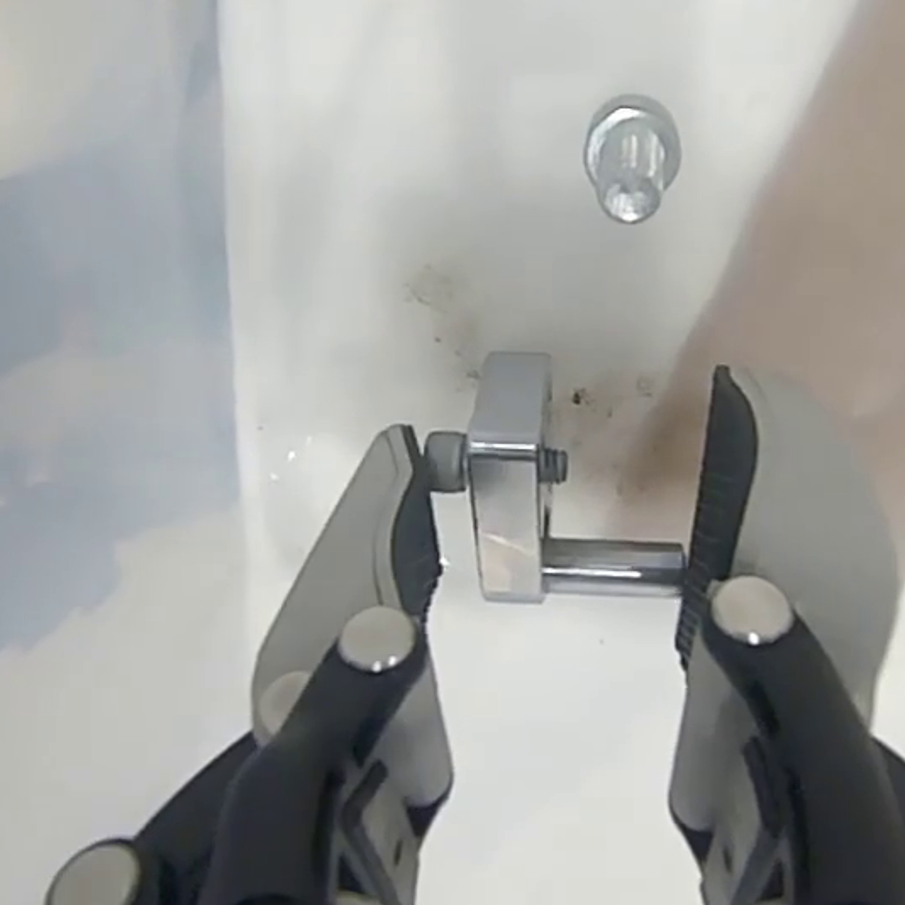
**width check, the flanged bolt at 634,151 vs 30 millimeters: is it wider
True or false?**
False

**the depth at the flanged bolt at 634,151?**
10.9 centimeters or so.

